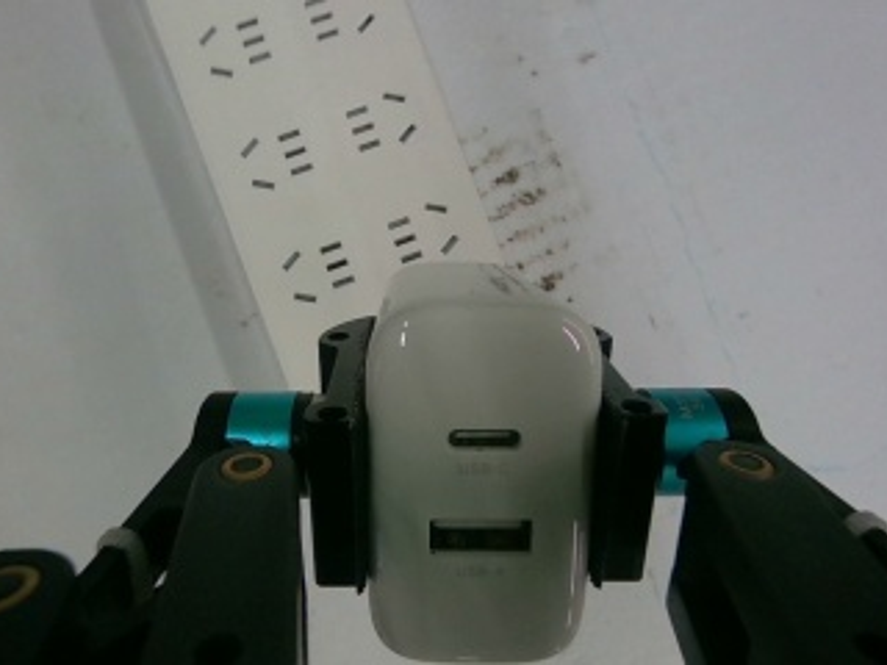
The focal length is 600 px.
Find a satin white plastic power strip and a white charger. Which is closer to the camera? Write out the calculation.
Satin white plastic power strip: pixel (303, 81), depth ≈ 21.0 cm
White charger: pixel (483, 356), depth ≈ 7.8 cm
Comparison: 7.8 < 21.0
Closer: white charger
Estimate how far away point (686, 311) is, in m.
0.246
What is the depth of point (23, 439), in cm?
23.0
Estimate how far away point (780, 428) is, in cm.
24.8
